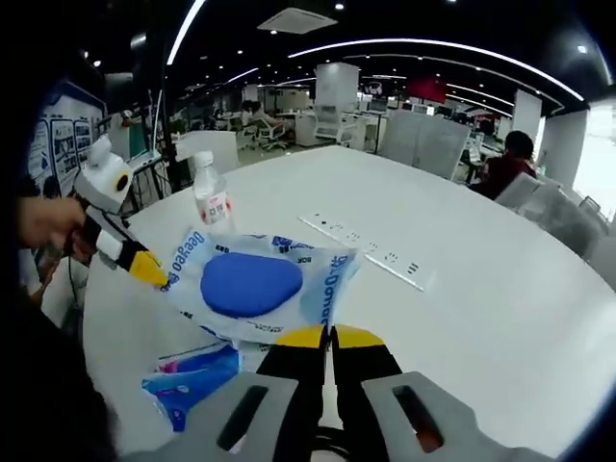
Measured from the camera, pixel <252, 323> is 0.140 m away.
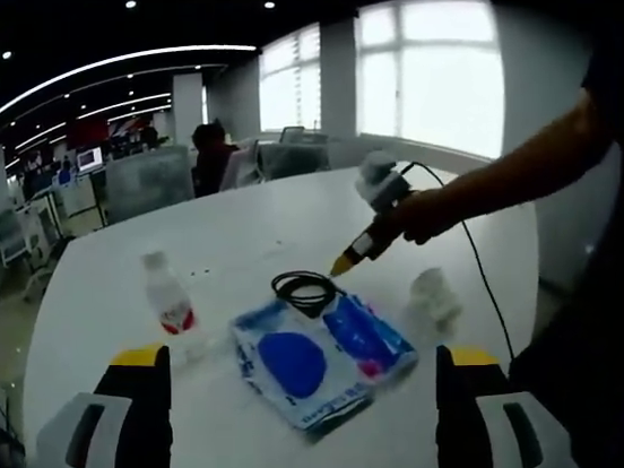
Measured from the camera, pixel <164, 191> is 0.956 m away.
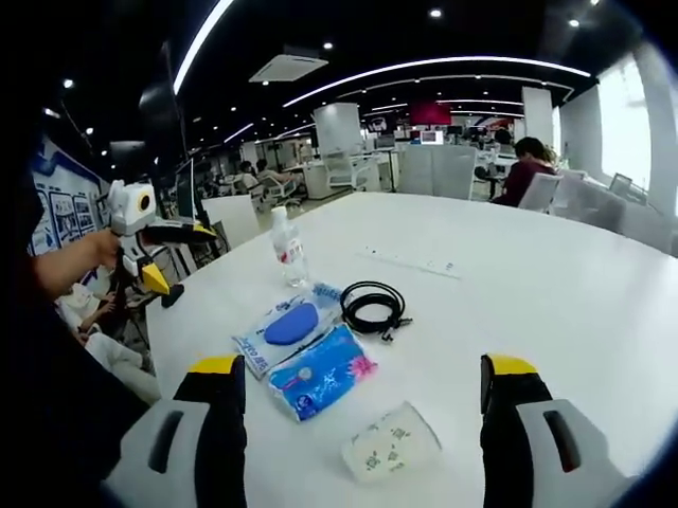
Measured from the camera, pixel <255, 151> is 5.111 m away.
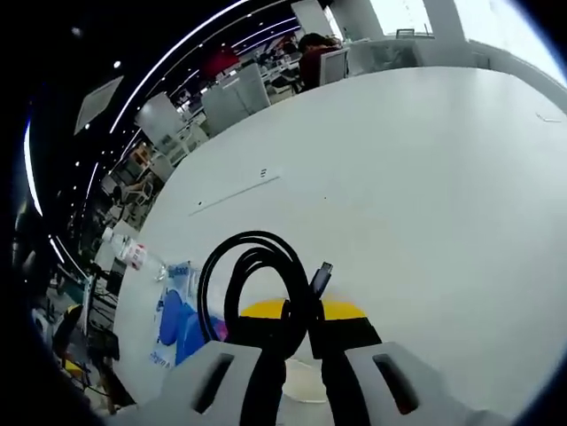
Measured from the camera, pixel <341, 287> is 0.193 m away.
